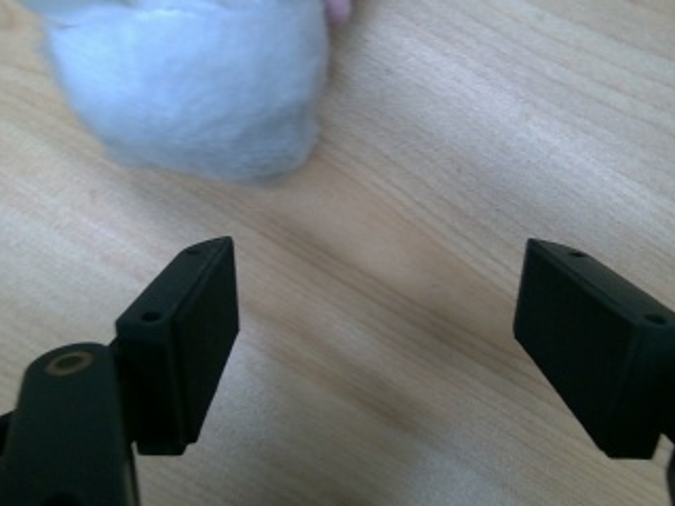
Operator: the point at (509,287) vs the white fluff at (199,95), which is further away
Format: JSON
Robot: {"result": "point at (509,287)"}
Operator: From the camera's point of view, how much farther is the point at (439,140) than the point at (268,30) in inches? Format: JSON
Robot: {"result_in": 1.9}
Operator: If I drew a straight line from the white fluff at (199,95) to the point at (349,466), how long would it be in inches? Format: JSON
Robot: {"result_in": 4.1}
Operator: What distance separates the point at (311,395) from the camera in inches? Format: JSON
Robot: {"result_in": 5.0}
